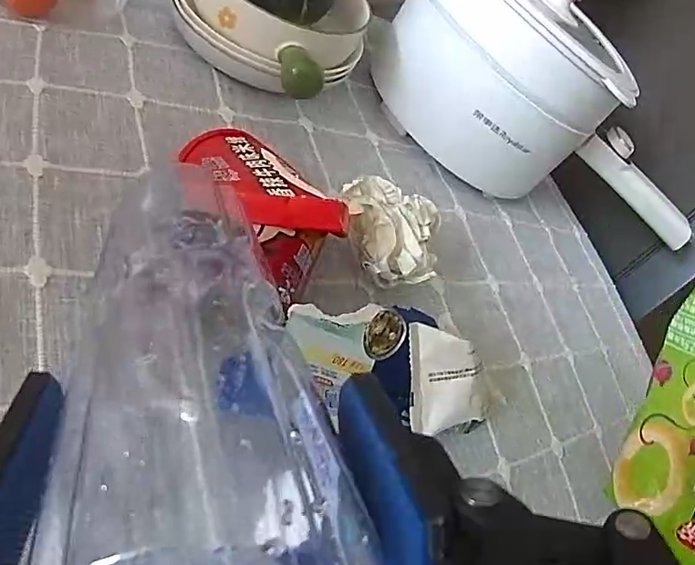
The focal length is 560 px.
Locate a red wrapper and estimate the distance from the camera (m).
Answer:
(259,189), 0.282 m

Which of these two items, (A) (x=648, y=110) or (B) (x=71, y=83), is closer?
(B) (x=71, y=83)

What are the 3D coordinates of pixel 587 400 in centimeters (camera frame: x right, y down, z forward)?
(21.8, 10.4, 46.0)

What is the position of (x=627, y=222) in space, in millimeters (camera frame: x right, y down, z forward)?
(411, -76, 738)

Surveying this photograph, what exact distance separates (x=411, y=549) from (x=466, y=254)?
40.1 centimetres

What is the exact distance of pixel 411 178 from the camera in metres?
0.479

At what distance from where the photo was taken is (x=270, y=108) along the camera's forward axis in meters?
0.424

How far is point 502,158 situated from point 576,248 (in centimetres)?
18.5

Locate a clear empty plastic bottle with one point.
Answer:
[195, 445]

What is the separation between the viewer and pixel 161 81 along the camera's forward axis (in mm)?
373

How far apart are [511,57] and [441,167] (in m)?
0.136

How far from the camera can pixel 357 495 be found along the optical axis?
9.9 centimetres

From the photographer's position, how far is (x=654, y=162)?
0.702 meters

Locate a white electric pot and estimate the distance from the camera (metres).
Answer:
[506,79], 0.426 metres

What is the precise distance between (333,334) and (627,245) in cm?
60.3

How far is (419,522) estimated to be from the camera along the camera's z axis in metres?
0.079

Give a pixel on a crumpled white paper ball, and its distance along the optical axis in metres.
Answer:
(392,225), 0.355 metres

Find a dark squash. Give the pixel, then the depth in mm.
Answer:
(274, 5), 384 mm

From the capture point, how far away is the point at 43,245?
252 millimetres

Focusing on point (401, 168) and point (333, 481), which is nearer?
point (333, 481)

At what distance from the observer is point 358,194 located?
1.163 ft

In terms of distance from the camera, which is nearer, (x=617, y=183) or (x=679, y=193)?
(x=617, y=183)
